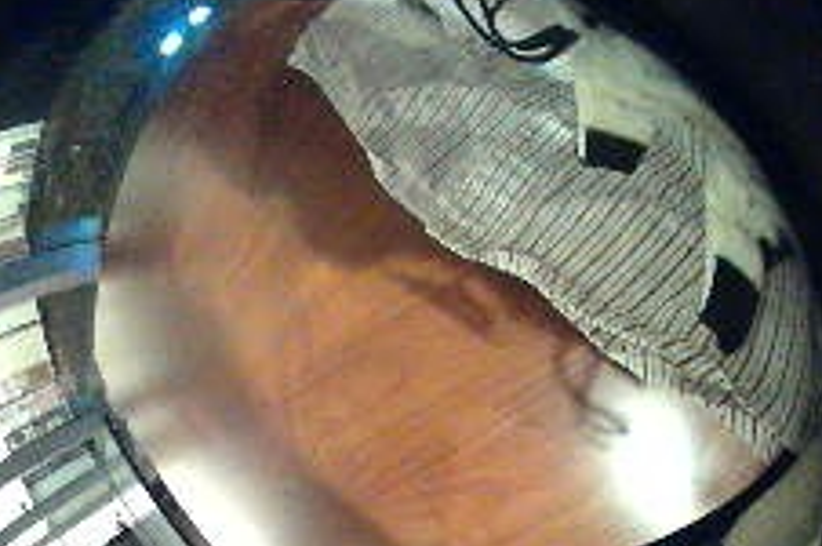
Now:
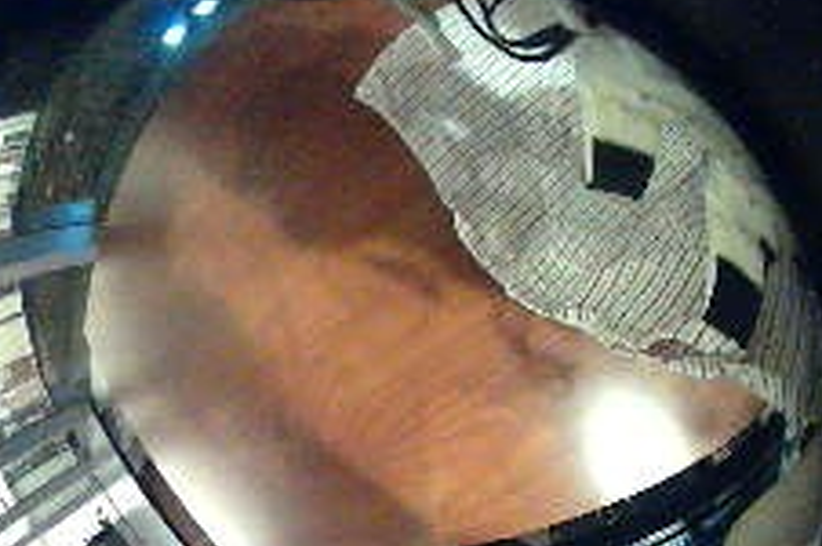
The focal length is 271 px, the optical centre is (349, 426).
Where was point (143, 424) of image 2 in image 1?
[150, 439]
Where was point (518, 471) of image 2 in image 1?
[505, 523]
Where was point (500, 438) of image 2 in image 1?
[485, 491]
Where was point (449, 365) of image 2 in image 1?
[430, 417]
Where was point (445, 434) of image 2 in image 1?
[428, 484]
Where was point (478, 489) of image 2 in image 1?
[464, 536]
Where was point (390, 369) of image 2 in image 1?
[371, 417]
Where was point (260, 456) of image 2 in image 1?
[255, 486]
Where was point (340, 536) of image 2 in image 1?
out of view
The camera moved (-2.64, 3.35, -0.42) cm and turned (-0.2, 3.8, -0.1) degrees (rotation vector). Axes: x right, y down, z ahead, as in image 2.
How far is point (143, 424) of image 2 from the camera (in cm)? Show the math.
In image 1: (150, 439)
Lens distortion: too large to triangulate
Depth by eye ~ 40.9 cm
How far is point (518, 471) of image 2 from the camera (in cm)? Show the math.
In image 1: (505, 523)
Lens distortion: too large to triangulate
Depth by eye ~ 17.7 cm
